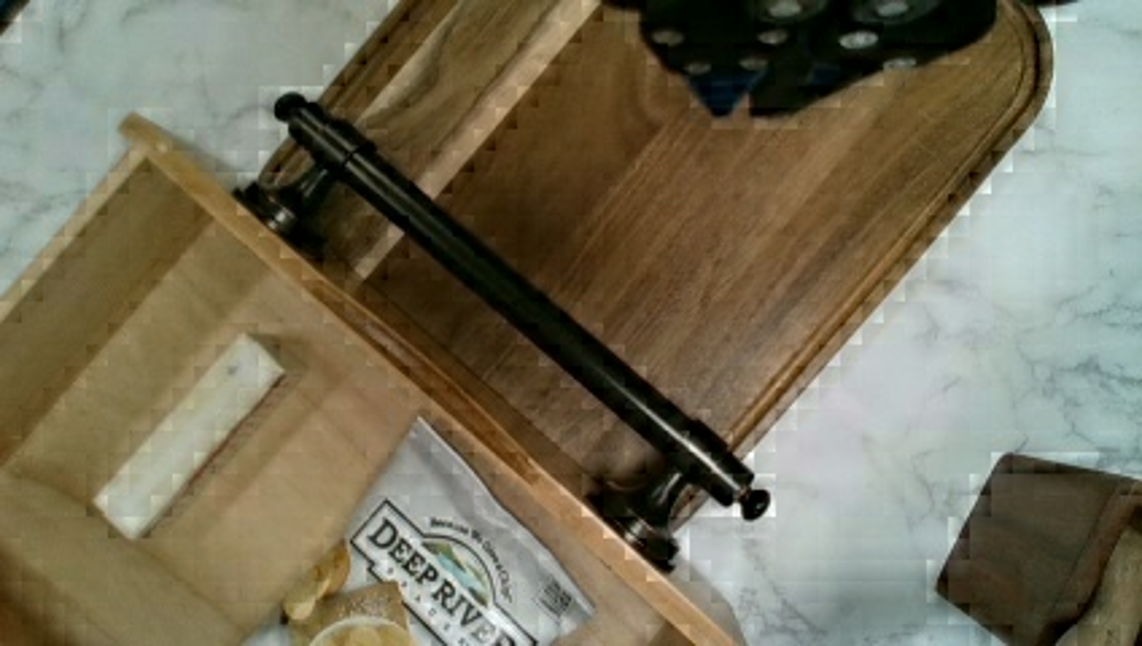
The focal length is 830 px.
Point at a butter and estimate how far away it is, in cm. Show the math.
Location: (187, 434)
Endpoints: (111, 523), (265, 351)
Apparent size = sqrt((265 - 111)^2 + (523 - 351)^2) = 231 px
Actual size ≈ 11.8 cm
Distance from the camera = focal length * actual size / apparent size = 830 * 11.8 / 231 = 42.4 cm
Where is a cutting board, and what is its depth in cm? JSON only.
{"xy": [755, 230], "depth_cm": 44.4}
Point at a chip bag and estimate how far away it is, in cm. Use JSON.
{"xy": [459, 566], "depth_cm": 41.0}
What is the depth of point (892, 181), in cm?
43.8
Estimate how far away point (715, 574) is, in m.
0.449
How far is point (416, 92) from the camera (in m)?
0.471
